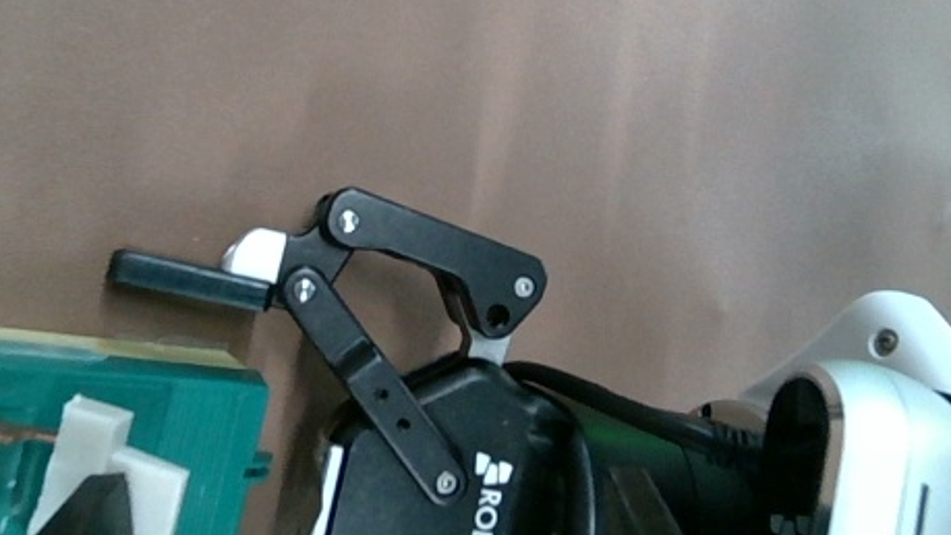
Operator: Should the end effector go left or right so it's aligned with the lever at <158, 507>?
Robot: Relative to the end effector, the lever at <158, 507> falls on the left.
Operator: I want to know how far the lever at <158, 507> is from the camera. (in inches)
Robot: The camera's distance to the lever at <158, 507> comes out to 6.2 inches.
